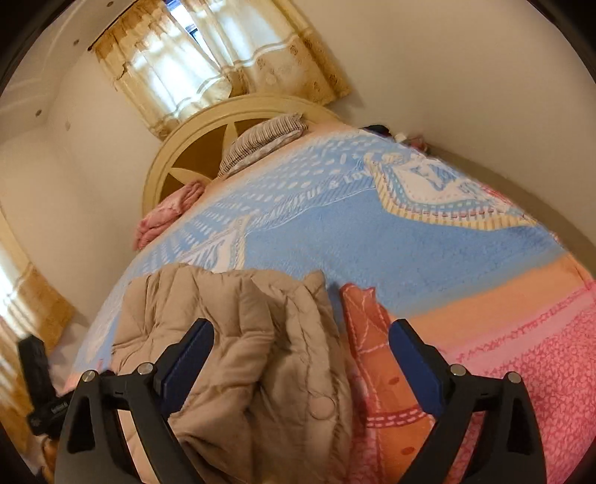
**I'd like to know which is nearer the camera: the point at 141,174 or the blue-and-pink bedspread at 428,242. Reply in plain English.**
The blue-and-pink bedspread at 428,242 is closer.

**Of the point at 224,250 and the headboard at 174,156, which one is farther from the camera? Reply in plain English.**
The headboard at 174,156 is deeper.

**How far does the camera sit from the point at 281,219 (centimetres)? Reply in plain English.**
It's 42.6cm away.

**Which would the camera see as farther away: the point at 152,194 or the point at 351,169? Reply in plain English.**
The point at 152,194, by depth.

**What is the distance between the camera and the point at 283,248 (centimetres)? Reply in plain English.**
Its depth is about 34.3cm.

**Quick one: depth of the point at 284,427 (centimetres)? Reply in plain English.**
11.5cm, roughly.

